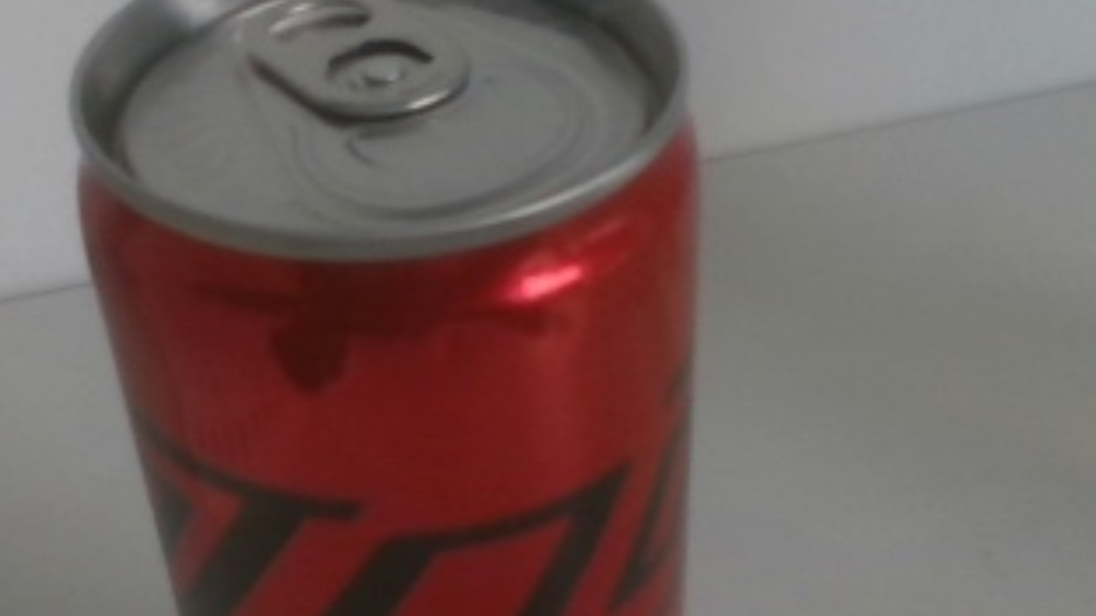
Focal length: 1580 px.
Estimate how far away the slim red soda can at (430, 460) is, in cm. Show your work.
Actual size ≈ 6.6 cm
Edge pixels: (141, 460), (688, 460)
Size in pixels = 688 − 141 = 547 px
Depth = focal length × actual size / size in pixels = 1580 × 6.6 / 547 = 19.1 cm
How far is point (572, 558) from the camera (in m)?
0.18
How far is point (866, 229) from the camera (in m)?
0.38
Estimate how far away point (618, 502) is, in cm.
18.7
